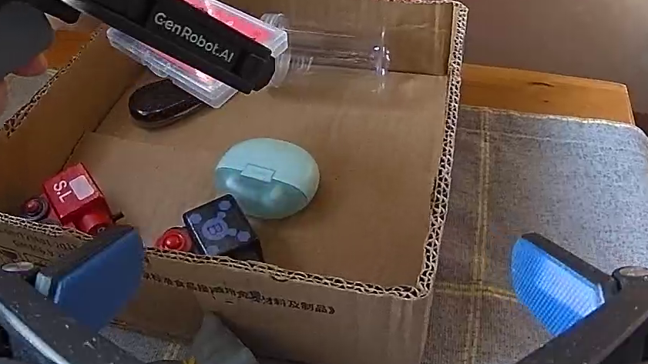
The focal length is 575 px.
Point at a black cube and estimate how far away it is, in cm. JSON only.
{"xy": [221, 228], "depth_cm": 28.5}
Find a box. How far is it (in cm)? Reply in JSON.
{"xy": [349, 289], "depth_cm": 20.7}
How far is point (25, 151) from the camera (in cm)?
32.0
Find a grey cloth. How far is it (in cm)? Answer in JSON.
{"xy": [542, 189], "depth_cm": 34.9}
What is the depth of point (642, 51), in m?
1.066
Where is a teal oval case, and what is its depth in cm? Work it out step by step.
Position in the image: (267, 179)
Opposite edges: (213, 179), (319, 179)
Apparent span = 319 - 213 = 106 px
Actual span ≈ 6.0 cm
Depth = focal length * actual span / apparent span = 575 * 6.0 / 106 = 32.5 cm
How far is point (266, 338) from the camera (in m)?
0.245
